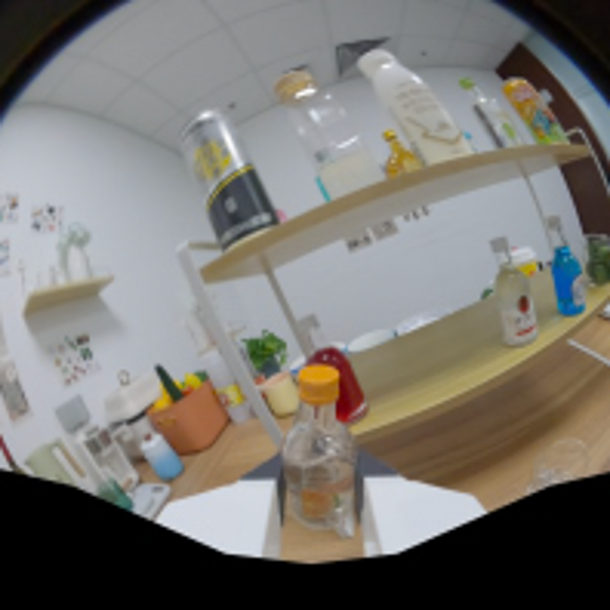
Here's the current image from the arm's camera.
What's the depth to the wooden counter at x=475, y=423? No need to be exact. Looks like 31 centimetres.
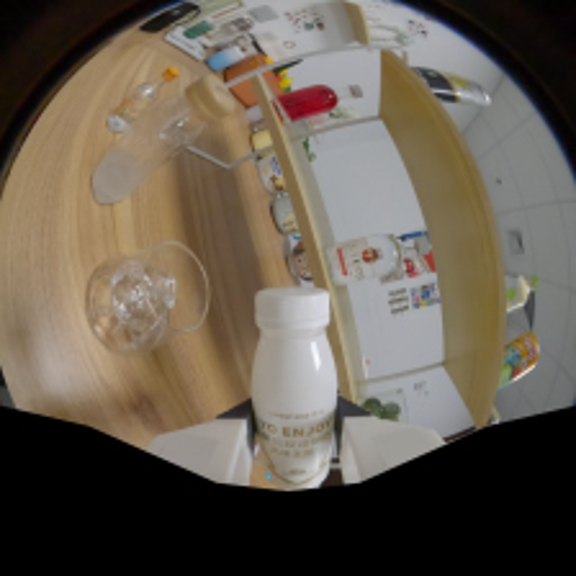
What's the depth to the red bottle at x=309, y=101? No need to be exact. Looks like 17 centimetres.
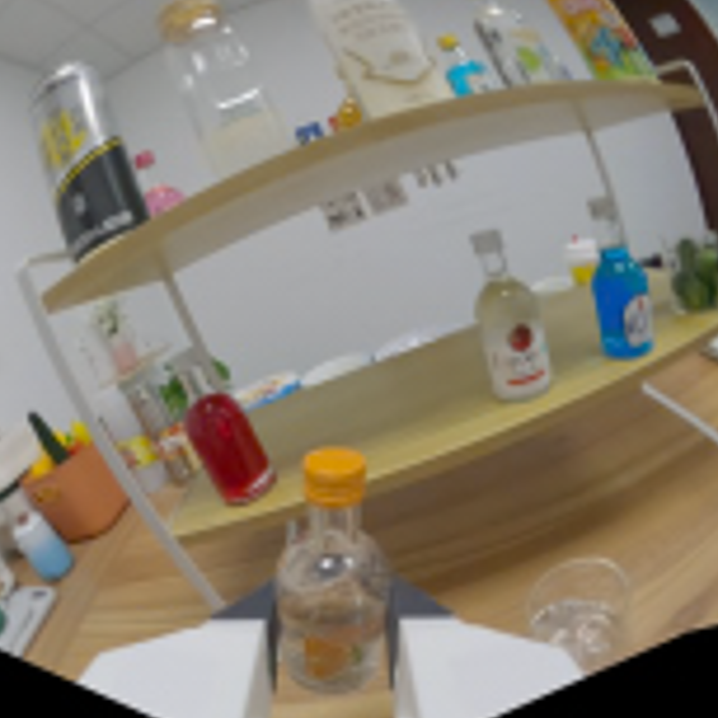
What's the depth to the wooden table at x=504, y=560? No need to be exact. Looks like 30 centimetres.
